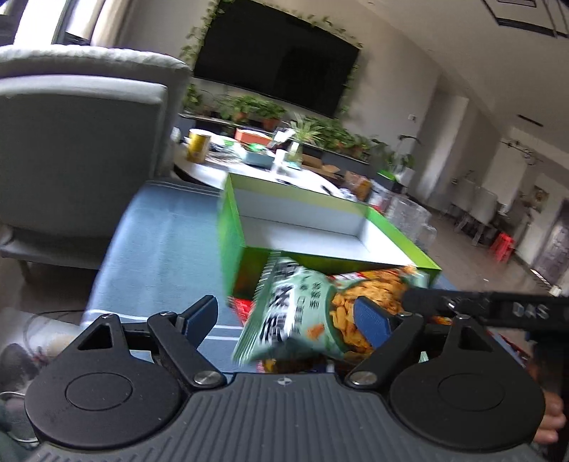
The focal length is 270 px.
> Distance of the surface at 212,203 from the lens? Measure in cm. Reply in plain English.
The distance between the lens and the surface at 212,203 is 38.6 cm.
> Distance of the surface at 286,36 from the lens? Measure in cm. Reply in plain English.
The distance between the lens and the surface at 286,36 is 185.5 cm.
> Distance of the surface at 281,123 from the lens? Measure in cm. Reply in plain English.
The distance between the lens and the surface at 281,123 is 223.7 cm.
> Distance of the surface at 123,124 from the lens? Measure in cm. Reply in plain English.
The distance between the lens and the surface at 123,124 is 33.6 cm.
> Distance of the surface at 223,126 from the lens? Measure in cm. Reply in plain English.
The distance between the lens and the surface at 223,126 is 199.7 cm.
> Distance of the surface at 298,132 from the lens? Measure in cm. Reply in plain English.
The distance between the lens and the surface at 298,132 is 120.2 cm.
